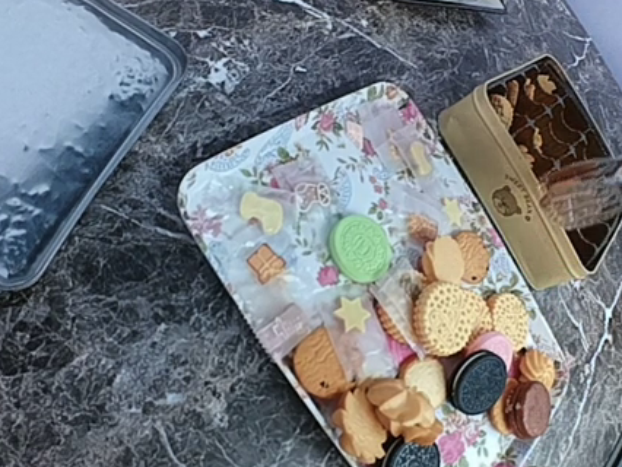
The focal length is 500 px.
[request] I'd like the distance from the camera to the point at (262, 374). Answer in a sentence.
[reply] The point at (262, 374) sits about 26.8 cm away.
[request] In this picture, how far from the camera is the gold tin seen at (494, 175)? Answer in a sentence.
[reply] It's about 38.8 cm away.
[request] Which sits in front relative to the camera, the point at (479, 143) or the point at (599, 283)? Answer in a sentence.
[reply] The point at (479, 143) sits closer.
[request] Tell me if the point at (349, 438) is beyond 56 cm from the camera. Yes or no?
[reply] No
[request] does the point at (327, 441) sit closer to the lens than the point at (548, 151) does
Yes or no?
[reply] Yes
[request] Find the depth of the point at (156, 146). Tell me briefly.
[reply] Looks like 27.9 cm.
